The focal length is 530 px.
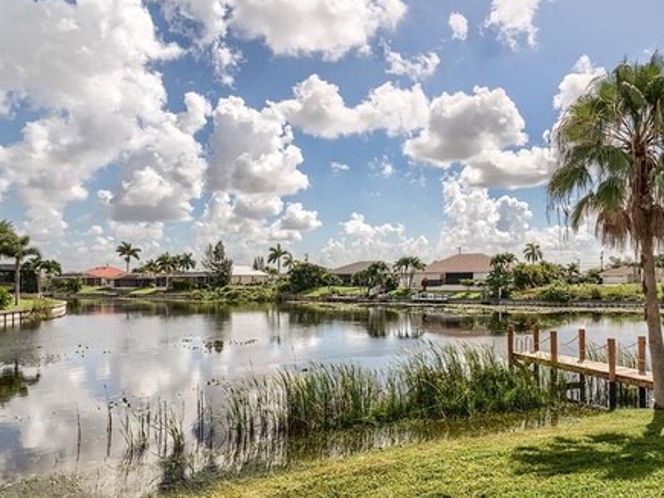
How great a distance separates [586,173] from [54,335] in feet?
107

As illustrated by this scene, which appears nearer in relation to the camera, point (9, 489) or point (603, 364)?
point (9, 489)

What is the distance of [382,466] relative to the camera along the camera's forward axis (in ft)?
23.5

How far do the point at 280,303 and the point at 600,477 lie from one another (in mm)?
67248

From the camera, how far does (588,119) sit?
30.9 ft

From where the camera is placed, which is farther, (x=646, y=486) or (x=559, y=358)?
(x=559, y=358)

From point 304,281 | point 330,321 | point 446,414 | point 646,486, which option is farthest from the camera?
point 304,281

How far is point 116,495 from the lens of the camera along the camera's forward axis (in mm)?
8111

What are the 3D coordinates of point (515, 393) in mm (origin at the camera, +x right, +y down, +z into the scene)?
(4441, 3495, 12366)

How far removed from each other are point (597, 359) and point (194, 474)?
42.6 ft

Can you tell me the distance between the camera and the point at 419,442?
9989 millimetres

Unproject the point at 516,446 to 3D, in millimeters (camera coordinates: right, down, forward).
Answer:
(2690, 2879, 7395)

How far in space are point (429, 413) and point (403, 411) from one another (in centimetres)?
60

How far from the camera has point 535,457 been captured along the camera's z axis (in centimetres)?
661

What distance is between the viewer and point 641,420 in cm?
912

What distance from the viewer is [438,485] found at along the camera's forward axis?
579 centimetres

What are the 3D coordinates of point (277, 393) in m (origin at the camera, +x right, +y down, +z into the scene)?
(-1.34, 3.66, 13.59)

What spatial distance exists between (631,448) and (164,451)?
815cm

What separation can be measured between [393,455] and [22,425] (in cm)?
945

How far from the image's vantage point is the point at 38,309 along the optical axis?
157 feet

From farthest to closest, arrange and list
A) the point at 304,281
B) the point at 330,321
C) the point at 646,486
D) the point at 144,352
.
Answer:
1. the point at 304,281
2. the point at 330,321
3. the point at 144,352
4. the point at 646,486

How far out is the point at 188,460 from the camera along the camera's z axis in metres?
9.78

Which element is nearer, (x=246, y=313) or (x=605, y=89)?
(x=605, y=89)
